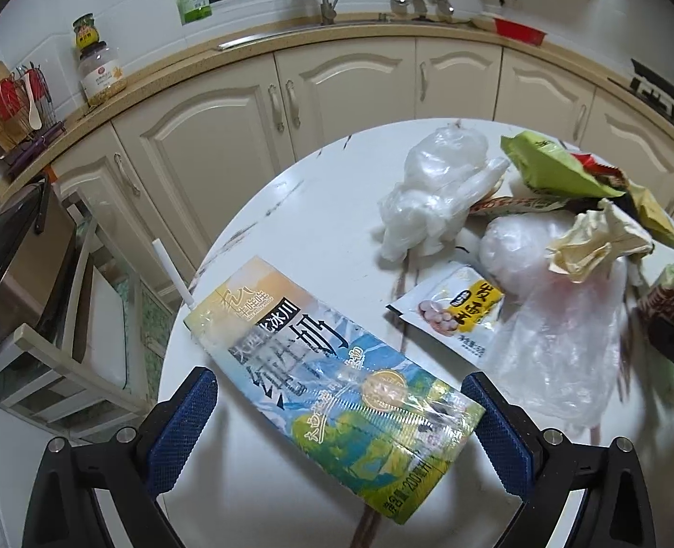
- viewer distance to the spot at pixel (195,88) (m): 0.593
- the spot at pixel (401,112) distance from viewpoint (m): 0.890
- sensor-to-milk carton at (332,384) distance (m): 0.108
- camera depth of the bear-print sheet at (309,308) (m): No bear-print sheet in this image
